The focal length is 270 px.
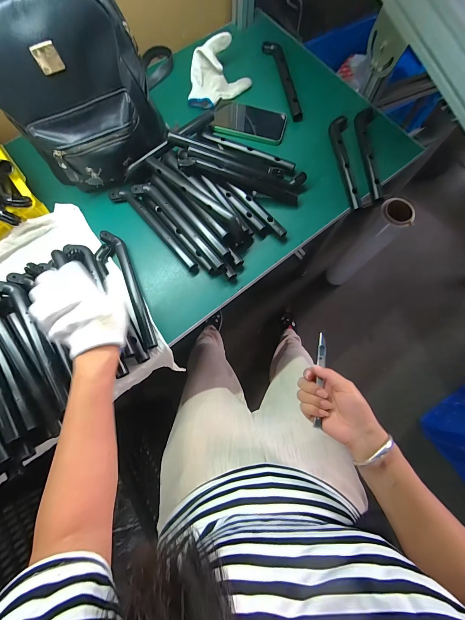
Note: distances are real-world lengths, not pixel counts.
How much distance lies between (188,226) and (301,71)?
52.6 centimetres

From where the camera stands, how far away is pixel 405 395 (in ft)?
4.004

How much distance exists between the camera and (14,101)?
1.289ft

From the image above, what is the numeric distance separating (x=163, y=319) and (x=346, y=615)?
1.414ft

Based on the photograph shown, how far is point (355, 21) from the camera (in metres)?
1.010

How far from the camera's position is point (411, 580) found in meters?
0.219

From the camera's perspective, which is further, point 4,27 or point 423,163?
point 423,163

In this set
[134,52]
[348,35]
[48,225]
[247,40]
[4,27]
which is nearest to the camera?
[4,27]

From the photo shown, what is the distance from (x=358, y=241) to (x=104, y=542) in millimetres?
1093

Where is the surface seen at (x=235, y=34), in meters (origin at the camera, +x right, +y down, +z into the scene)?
(0.006, -0.690, 0.670)

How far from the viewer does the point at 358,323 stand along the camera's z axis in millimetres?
1325

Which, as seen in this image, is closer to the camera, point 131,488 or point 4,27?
point 4,27

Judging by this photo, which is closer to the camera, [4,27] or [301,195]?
[4,27]

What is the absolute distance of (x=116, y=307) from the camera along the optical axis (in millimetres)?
385

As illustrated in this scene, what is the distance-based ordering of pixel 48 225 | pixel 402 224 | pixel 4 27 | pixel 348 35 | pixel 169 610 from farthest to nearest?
pixel 348 35, pixel 402 224, pixel 48 225, pixel 4 27, pixel 169 610

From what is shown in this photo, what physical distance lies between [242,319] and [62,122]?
0.956 meters

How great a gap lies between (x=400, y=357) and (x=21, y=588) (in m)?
1.399

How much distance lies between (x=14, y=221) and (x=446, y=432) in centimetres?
147.0

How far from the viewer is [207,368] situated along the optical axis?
0.684m

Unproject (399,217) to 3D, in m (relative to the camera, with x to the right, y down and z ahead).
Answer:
(0.521, -0.288, 0.835)

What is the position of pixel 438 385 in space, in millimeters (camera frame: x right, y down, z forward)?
(891, 324, 1155)

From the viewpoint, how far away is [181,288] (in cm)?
52.4

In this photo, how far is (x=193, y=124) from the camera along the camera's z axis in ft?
1.904
